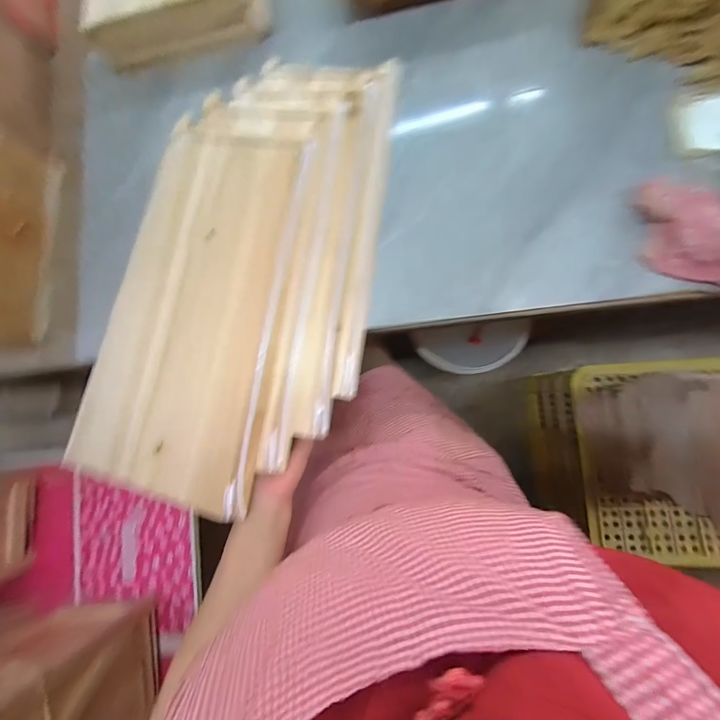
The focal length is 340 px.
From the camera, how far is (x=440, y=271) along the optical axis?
1.476 feet

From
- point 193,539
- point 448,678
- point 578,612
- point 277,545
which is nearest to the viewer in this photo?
point 448,678

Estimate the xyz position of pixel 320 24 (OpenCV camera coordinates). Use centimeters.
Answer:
(-5.7, -48.2, 49.0)

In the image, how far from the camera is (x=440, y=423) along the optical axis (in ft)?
1.65

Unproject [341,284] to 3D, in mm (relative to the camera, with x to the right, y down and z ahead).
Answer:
(-22, -92, 415)

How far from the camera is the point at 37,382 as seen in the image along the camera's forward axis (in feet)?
2.92

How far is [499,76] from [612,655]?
57.1 cm

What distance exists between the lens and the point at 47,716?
465mm

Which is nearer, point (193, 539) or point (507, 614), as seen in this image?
point (507, 614)

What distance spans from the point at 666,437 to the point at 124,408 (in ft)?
2.44

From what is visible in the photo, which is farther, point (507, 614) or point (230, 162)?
point (230, 162)

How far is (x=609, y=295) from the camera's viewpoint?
0.38m

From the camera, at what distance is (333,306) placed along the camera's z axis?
0.41 metres

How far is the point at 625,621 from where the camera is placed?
0.16 meters

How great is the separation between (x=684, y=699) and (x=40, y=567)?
1.10m

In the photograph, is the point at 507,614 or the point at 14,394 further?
the point at 14,394

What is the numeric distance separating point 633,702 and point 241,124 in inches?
22.78

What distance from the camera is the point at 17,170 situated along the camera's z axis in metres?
0.53

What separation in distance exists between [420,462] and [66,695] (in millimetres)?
611

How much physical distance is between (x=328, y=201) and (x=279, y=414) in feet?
0.85

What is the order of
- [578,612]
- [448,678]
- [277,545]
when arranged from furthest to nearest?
[277,545]
[578,612]
[448,678]

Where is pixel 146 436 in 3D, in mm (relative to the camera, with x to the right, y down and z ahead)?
(-247, 88, 395)

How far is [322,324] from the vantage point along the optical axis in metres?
0.41
